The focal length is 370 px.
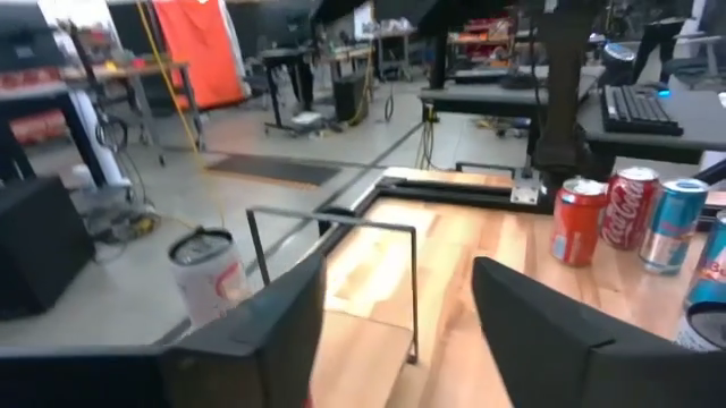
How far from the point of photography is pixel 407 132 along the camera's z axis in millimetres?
4401

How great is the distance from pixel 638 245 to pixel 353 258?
45.7 cm

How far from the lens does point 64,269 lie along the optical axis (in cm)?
208.3

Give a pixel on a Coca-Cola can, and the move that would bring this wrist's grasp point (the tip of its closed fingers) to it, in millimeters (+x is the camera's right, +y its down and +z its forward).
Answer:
(630, 206), offset (393, -20, 446)

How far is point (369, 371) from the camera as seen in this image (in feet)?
1.219

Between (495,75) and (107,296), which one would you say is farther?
(107,296)

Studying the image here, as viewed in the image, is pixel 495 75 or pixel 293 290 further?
pixel 495 75

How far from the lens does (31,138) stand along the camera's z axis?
4.090 meters

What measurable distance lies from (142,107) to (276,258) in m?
2.820

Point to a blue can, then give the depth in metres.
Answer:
(680, 224), 0.487 metres

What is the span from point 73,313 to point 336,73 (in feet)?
13.499

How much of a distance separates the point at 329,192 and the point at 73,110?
2.113m

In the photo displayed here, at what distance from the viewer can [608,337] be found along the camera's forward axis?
61mm

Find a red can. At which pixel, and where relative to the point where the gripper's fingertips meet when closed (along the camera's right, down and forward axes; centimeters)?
(581, 221), offset (30.0, 0.1, 41.7)

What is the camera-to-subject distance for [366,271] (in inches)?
23.50

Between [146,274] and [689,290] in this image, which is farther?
[146,274]

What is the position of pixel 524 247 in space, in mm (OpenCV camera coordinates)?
(267, 68, 617)

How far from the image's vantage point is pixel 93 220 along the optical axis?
2860 mm

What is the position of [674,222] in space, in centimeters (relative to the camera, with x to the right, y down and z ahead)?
(41.5, 2.0, 48.9)

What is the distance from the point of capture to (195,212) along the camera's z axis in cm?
289.0
